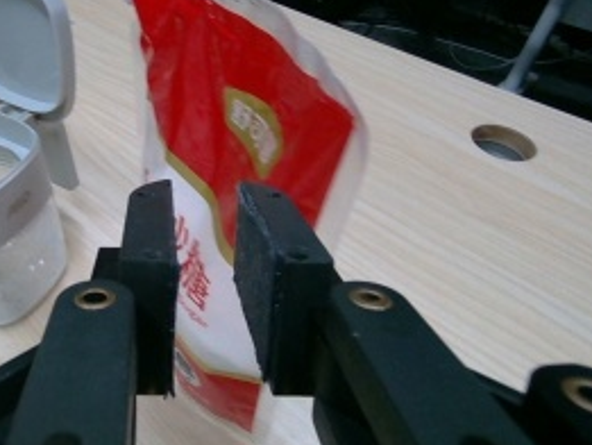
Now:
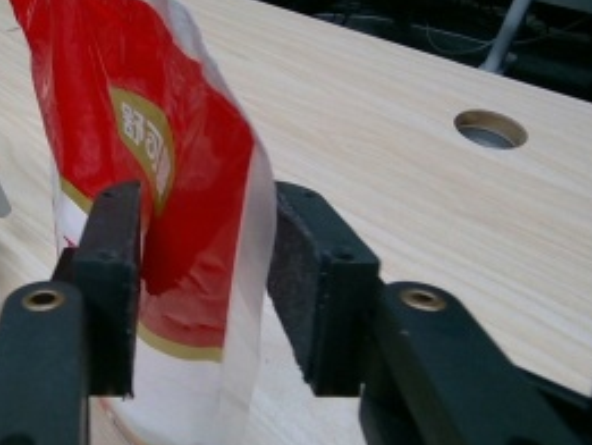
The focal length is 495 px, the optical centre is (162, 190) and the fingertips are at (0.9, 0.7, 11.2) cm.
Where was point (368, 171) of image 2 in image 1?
[390, 172]
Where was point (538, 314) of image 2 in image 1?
[532, 302]
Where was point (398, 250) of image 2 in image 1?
[413, 242]
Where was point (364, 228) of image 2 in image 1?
[385, 221]
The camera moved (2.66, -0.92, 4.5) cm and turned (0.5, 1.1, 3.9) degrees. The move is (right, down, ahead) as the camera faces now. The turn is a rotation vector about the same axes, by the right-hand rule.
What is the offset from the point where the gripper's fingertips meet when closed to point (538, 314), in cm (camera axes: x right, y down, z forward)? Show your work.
In image 1: (532, 302)
Lens distortion: small
Corrected for the turn = (532, 302) rotated by (-0.5, -1.1, -3.9) degrees = (525, 280)
Shift in y = 280 - 314 = -34 px
Pixels from centre = 280 - 190 = 90 px
Depth = (focal length * move down - pixels from centre * move ahead) / shift = (495 * (-0.92) - 90 * 4.5) / (-34) = (-455.4 - 405) / (-34) = -860.4 / (-34) = 25.3 cm
Right of the camera ~ 19.5 cm
Down from the camera ~ 6.4 cm
Offset = (right, down, depth) - fingertips = (19.5, 6.4, 25.3) - (0.9, 0.7, 11.2) = (18.6, 5.7, 14.1) cm
Between the fingers? no
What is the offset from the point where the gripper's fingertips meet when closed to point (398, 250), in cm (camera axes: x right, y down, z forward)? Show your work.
In image 1: (413, 242)
Lens distortion: small
Corrected for the turn = (413, 242) rotated by (-0.5, -1.1, -3.9) degrees = (404, 229)
Shift in y = 229 - 250 = -21 px
Pixels from centre = 229 - 190 = 39 px
Depth = (focal length * move down - pixels from centre * move ahead) / shift = (495 * (-0.92) - 39 * 4.5) / (-21) = (-455.4 - 175.5) / (-21) = -630.9 / (-21) = 30.0 cm
Right of the camera = (x - centre x) * depth / focal length = (398 - 162) * 30.0 / 495 = 14.3 cm
Down from the camera = (y - centre y) * depth / focal length = (250 - 190) * 30.0 / 495 = 3.6 cm
Offset = (right, down, depth) - fingertips = (14.3, 3.6, 30.0) - (0.9, 0.7, 11.2) = (13.4, 2.9, 18.8) cm
Between the fingers? no
